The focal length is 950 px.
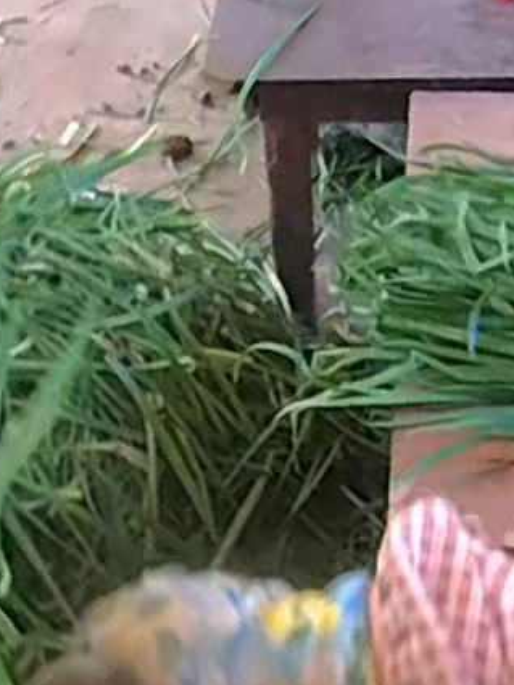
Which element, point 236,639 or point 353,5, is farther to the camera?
point 353,5

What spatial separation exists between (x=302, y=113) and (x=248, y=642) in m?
0.649

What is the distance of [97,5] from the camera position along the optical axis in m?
1.723

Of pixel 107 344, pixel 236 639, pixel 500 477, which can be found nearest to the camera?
pixel 236 639

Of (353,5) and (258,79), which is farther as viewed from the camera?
(353,5)

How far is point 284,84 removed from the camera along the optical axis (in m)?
0.864

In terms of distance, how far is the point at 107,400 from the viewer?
0.795 metres

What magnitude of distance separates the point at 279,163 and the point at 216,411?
0.288m

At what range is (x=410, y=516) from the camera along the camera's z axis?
1.176ft

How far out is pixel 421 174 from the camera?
0.732 m

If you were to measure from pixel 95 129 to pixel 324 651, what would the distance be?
4.028 ft

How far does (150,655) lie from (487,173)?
500mm

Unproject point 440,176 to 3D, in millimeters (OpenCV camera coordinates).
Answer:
(143, -129, 726)

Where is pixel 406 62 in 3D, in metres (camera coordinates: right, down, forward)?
(0.138, -0.258, 0.853)

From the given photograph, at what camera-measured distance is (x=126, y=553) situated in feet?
2.583

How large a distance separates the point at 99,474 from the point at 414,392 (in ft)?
0.968

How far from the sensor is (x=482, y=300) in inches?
24.51

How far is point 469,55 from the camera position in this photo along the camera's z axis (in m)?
0.862

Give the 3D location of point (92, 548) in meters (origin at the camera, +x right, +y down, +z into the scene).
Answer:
(-0.130, 0.161, 0.779)

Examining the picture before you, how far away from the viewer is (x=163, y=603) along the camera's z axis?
0.369m

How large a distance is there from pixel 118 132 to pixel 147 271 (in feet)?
2.265

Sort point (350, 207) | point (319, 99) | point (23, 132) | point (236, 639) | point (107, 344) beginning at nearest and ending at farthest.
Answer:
point (236, 639) < point (107, 344) < point (319, 99) < point (350, 207) < point (23, 132)
